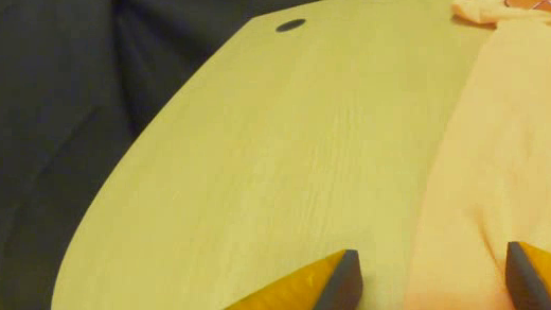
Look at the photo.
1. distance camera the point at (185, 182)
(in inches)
Depth: 13.0 inches.
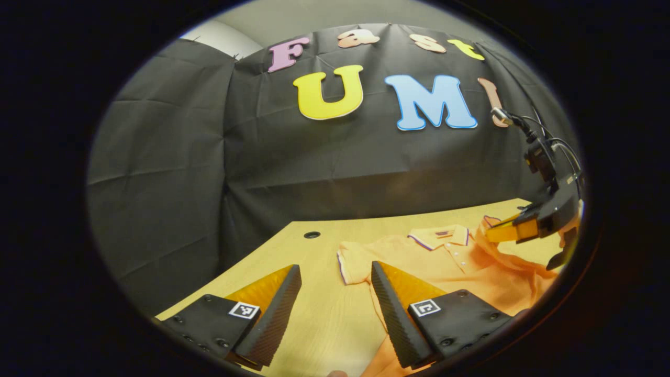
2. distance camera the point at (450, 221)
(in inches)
Depth: 19.2 inches.
